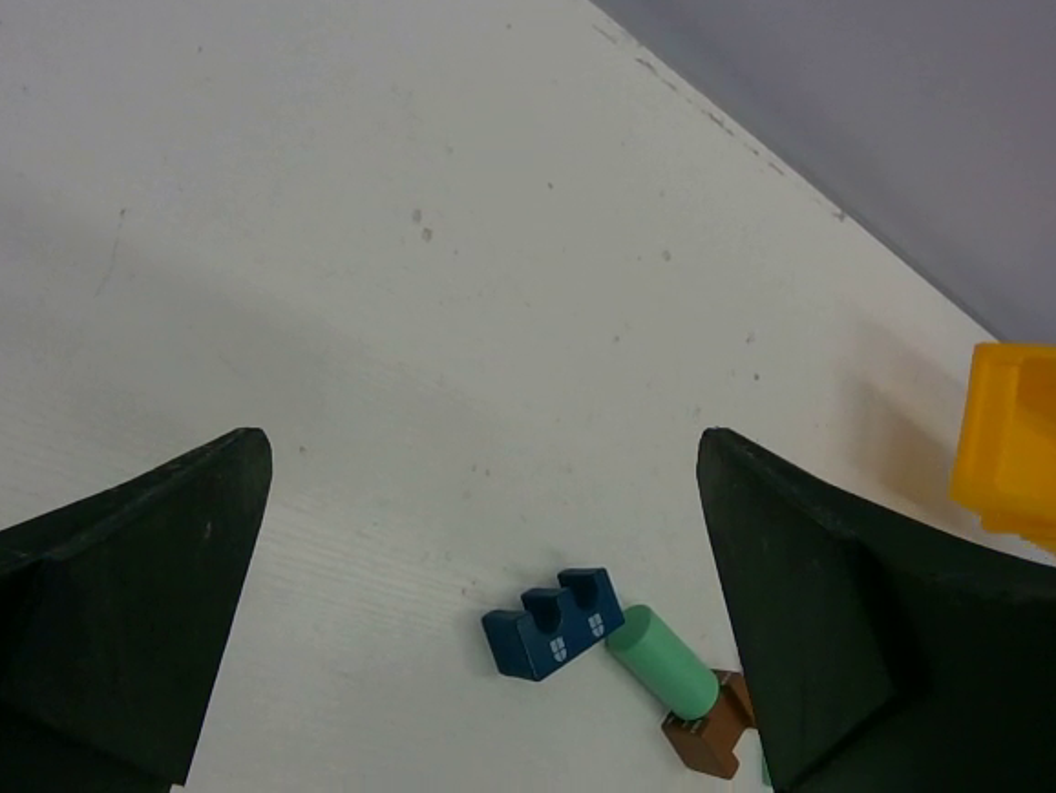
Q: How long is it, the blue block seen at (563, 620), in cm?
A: My estimate is 6.4 centimeters.
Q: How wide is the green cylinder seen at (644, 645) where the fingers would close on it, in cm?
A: Roughly 2.9 centimeters.
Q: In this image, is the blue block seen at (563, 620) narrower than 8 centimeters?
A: yep
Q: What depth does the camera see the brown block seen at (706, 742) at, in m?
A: The camera is 0.356 meters from the brown block seen at (706, 742).
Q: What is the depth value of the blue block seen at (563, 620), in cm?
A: Estimated at 32.5 centimeters.
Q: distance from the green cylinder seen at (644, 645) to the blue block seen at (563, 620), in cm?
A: About 5.5 centimeters apart.
